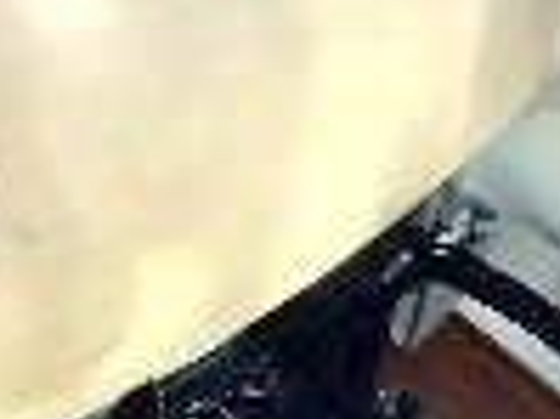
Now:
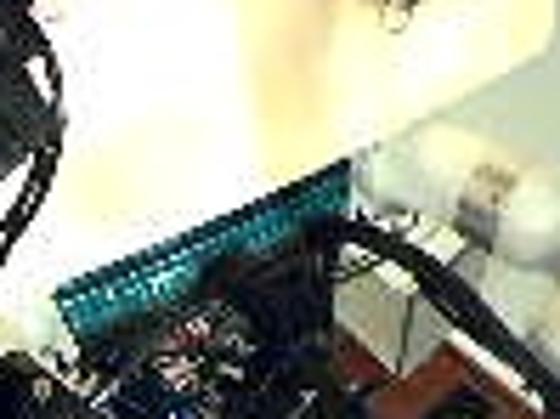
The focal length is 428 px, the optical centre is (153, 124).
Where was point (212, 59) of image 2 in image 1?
[344, 24]
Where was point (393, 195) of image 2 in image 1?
[491, 204]
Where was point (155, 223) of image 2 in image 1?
[214, 330]
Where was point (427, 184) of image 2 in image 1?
[546, 194]
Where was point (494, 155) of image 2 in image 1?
out of view
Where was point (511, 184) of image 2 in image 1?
out of view
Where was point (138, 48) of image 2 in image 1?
out of view
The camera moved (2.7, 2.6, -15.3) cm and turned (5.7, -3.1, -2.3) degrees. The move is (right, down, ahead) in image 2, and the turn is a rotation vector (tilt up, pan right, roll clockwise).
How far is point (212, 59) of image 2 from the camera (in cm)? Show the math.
Same point in image 1: (344, 24)
Lens distortion: too large to triangulate
Estimated depth ≈ 27.1 cm
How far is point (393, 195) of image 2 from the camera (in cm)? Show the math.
Same point in image 1: (491, 204)
Lens distortion: too large to triangulate
Estimated depth ≈ 40.7 cm
